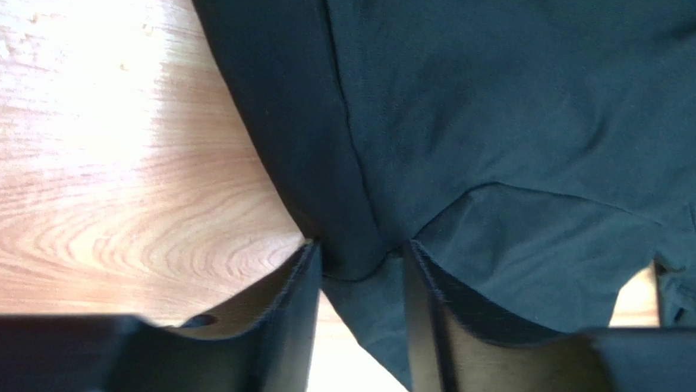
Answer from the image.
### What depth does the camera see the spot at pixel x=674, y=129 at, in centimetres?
about 20.8 cm

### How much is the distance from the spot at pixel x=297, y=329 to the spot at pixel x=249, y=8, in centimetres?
about 9.3 cm

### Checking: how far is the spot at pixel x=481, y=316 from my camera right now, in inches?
about 3.1 in

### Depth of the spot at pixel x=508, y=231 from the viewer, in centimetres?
about 19.6 cm

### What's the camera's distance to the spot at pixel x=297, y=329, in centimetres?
about 9.5 cm

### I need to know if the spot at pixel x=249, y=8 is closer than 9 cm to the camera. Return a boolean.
false

